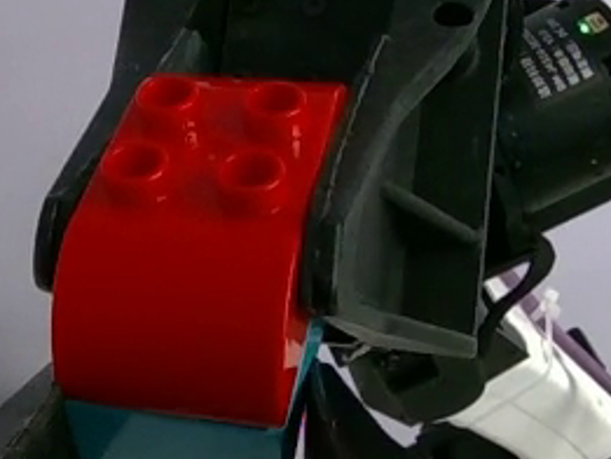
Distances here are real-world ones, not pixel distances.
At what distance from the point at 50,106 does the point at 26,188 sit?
0.07 m

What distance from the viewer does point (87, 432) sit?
12.6cm

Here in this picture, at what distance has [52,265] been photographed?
123mm

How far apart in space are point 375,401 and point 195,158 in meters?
0.23

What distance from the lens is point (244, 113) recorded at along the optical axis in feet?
0.43

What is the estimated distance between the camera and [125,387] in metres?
0.12

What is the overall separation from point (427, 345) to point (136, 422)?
0.197ft

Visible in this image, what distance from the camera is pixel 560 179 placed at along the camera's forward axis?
11.01 inches

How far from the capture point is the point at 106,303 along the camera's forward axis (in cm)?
11.5

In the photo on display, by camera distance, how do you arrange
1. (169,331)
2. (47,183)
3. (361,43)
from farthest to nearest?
1. (47,183)
2. (361,43)
3. (169,331)

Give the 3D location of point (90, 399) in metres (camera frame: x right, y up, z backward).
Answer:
(-0.029, -0.023, -0.121)

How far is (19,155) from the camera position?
29.14 inches

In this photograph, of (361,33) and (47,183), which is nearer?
(361,33)

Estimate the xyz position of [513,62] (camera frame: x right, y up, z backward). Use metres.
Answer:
(0.059, 0.047, -0.269)

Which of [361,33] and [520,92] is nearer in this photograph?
[361,33]

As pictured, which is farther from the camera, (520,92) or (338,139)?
(520,92)

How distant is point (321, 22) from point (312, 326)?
0.313 ft

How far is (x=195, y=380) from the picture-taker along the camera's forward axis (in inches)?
4.58

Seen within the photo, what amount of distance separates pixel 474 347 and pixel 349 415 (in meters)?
0.07

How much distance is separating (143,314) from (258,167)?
2.5 cm

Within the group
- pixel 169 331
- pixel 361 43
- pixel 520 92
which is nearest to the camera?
pixel 169 331

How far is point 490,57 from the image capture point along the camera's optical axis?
19.4 cm

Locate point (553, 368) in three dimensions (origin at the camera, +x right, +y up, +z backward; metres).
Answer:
(0.112, -0.064, -0.427)
